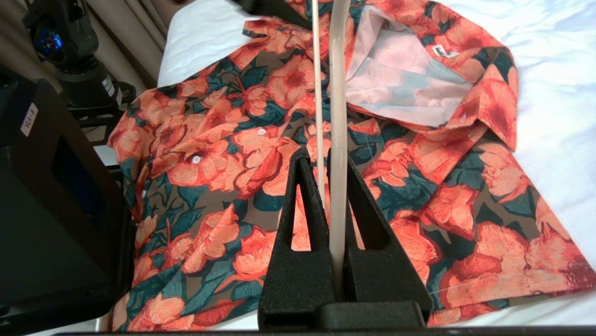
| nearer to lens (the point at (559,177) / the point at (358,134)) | point at (559,177) |
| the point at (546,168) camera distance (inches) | 12 |
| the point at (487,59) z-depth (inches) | 15 |
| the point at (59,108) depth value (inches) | 14 |
